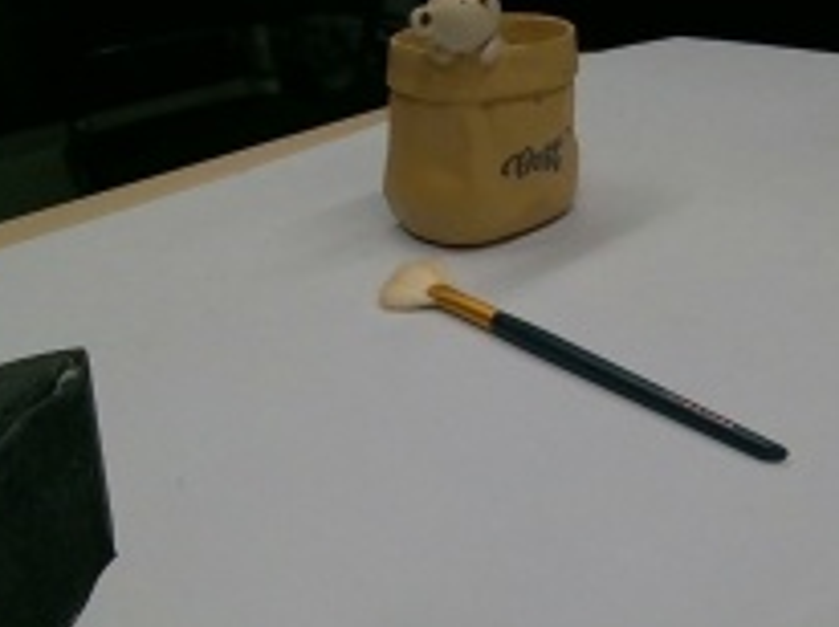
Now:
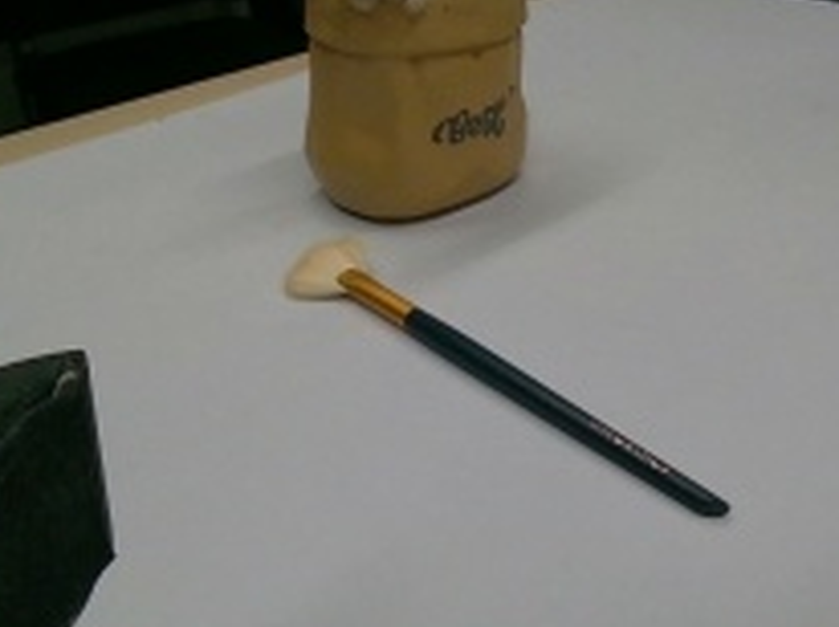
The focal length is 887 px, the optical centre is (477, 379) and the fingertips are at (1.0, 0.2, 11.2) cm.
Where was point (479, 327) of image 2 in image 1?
[555, 325]
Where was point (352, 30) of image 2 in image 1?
[431, 82]
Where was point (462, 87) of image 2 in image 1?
[526, 128]
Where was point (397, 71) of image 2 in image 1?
[470, 115]
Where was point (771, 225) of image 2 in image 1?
[800, 239]
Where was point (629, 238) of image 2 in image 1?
[676, 253]
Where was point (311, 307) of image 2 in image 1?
[404, 317]
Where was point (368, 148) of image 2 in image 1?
[444, 182]
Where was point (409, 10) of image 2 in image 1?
[482, 62]
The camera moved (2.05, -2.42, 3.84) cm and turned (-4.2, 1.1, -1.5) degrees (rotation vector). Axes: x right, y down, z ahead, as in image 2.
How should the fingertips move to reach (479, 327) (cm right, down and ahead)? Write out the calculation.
Same point in image 1: (555, 325)
Lens distortion: small
With the camera's turn undone = (555, 325) rotated by (4.2, -1.1, 1.5) degrees = (541, 261)
Shift in y = 261 - 327 = -66 px
Pixels from centre = 261 - 379 = -118 px
Depth = (focal length * move down - pixels from centre * move ahead) / shift = (887 * (-2.42) - (-118) * 3.84) / (-66) = (-2146.54 - (-453.12)) / (-66) = -1693.42 / (-66) = 25.7 cm
Right of the camera = (x - centre x) * depth / focal length = (479 - 477) * 25.7 / 887 = 0.1 cm
Down from the camera = (y - centre y) * depth / focal length = (327 - 379) * 25.7 / 887 = -1.5 cm
Offset = (right, down, depth) - fingertips = (0.1, -1.5, 25.7) - (1.0, 0.2, 11.2) = (-0.9, -1.7, 14.5) cm
Is that point where the fingertips would close? no
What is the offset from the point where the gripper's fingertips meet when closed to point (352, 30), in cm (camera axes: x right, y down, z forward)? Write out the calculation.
Same point in image 1: (431, 82)
Lens distortion: small
With the camera's turn undone = (431, 82) rotated by (4.2, -1.1, 1.5) degrees = (421, 6)
Shift in x = 421 - 352 = 69 px
Pixels from centre = 421 - 477 = -56 px
Depth = (focal length * move right - pixels from centre * move ahead) / shift = (887 * 2.05 - (-56) * 3.84) / 69 = (1818.35 - (-215.04)) / 69 = 2033.39 / 69 = 29.5 cm
Right of the camera = (x - centre x) * depth / focal length = (352 - 477) * 29.5 / 887 = -4.2 cm
Down from the camera = (y - centre y) * depth / focal length = (30 - 379) * 29.5 / 887 = -11.6 cm
Offset = (right, down, depth) - fingertips = (-4.2, -11.6, 29.5) - (1.0, 0.2, 11.2) = (-5.2, -11.8, 18.3) cm
Is that point where the fingertips would close? no
